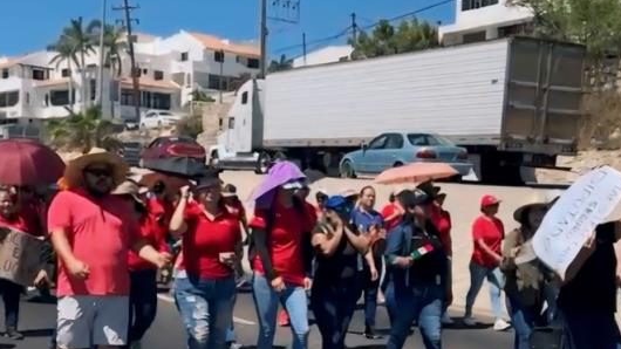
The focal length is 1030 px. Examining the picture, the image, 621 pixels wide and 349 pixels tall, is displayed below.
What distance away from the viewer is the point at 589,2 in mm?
38533

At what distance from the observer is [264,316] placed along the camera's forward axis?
7288 millimetres

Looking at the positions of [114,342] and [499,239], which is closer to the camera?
[114,342]

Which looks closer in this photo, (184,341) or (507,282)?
(507,282)

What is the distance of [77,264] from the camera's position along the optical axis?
6.30 metres

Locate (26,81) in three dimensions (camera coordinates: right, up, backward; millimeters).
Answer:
(-19761, 6476, -71511)

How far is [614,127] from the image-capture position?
98.1ft

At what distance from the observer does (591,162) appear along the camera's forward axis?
96.0ft

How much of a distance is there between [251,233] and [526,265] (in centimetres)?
209

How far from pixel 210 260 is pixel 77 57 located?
71.0m

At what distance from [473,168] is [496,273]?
48.7 feet

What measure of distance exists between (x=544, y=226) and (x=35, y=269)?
6.47 m

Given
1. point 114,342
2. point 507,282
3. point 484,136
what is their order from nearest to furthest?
point 114,342 → point 507,282 → point 484,136

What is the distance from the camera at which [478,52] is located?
2591 centimetres

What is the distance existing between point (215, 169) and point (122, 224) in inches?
49.0

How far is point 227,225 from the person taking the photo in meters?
7.16

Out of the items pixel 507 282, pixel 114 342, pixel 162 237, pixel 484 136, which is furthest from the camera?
pixel 484 136

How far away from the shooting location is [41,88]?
71.7m

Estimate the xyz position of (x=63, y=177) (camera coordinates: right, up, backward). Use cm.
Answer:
(-161, -2, -672)

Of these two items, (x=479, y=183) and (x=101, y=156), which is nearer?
(x=101, y=156)

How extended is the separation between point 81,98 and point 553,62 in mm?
49382

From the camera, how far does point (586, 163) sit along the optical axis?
29502 millimetres

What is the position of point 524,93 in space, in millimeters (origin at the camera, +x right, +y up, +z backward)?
(5163, 1961, -25294)
